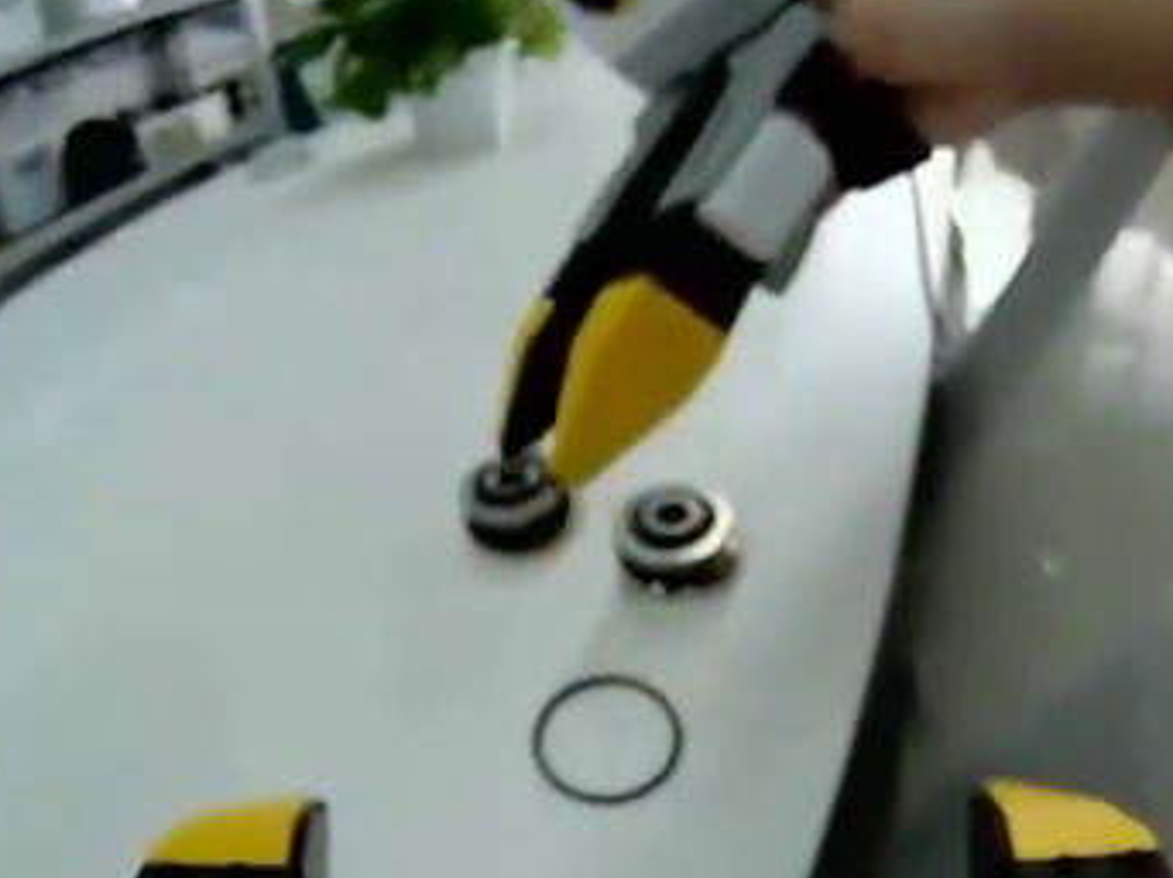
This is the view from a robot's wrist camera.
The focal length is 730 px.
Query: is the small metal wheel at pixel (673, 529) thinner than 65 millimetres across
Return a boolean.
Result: True
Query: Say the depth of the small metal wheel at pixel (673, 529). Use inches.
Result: 9.7 inches.
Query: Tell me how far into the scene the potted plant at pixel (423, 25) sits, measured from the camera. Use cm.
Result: 71.5 centimetres.
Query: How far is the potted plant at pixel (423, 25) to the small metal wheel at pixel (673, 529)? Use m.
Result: 0.757 metres.
